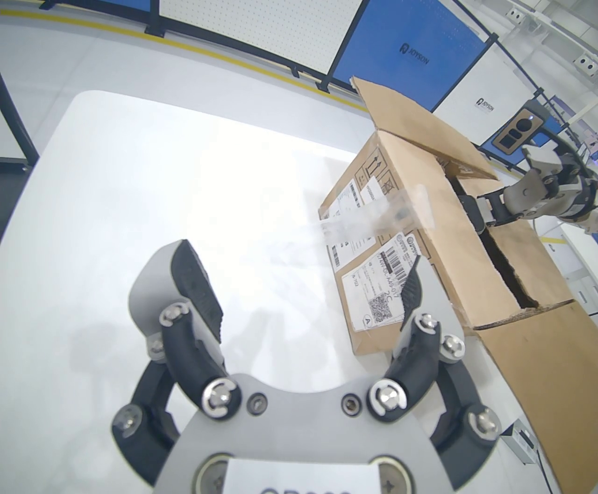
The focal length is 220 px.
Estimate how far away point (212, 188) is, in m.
0.32
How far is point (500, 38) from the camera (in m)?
2.06
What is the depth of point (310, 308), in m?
0.29
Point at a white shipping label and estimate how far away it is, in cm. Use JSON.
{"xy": [372, 287], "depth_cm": 25.5}
